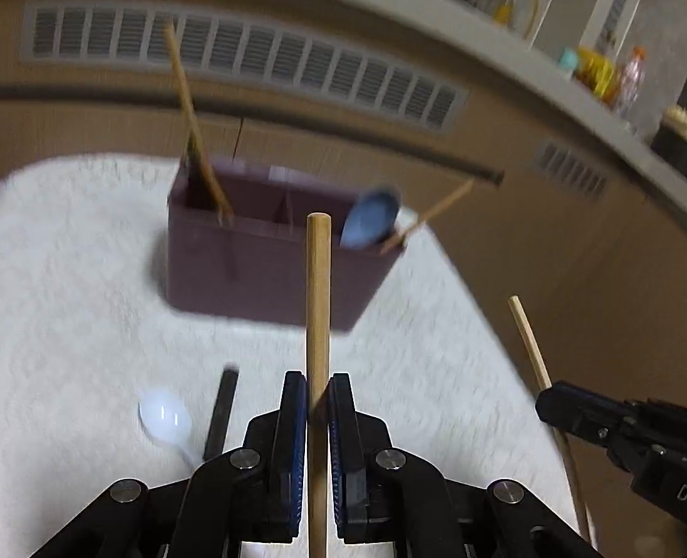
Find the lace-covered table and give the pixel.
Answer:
(61,358)

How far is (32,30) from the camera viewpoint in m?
0.26

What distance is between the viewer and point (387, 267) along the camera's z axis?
319 millimetres

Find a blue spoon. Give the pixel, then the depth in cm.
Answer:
(368, 220), 33.5 cm

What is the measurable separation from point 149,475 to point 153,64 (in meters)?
0.41

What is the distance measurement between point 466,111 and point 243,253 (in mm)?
416

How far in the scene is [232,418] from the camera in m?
0.26

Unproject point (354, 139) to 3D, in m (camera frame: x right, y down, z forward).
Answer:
(0.017, -0.192, 0.507)

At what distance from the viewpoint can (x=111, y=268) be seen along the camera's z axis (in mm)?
310

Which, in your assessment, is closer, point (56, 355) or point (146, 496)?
point (146, 496)

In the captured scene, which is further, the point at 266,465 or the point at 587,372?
the point at 587,372

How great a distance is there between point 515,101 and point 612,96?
0.62 metres

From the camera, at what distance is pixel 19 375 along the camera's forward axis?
0.663 feet

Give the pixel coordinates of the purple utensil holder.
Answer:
(275,265)

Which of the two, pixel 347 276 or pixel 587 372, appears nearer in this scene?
pixel 347 276

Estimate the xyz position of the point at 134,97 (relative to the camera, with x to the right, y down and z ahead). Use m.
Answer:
(-0.248, -0.221, 0.377)

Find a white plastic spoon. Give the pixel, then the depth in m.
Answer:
(165, 414), 0.240 m

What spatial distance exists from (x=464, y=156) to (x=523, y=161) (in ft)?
0.43

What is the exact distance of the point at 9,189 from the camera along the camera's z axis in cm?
32.0

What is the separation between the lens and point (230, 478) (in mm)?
74

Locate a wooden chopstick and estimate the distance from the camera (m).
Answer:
[317,309], 0.109 m

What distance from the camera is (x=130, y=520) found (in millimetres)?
59

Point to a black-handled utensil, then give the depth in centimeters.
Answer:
[222,409], 26.0 centimeters
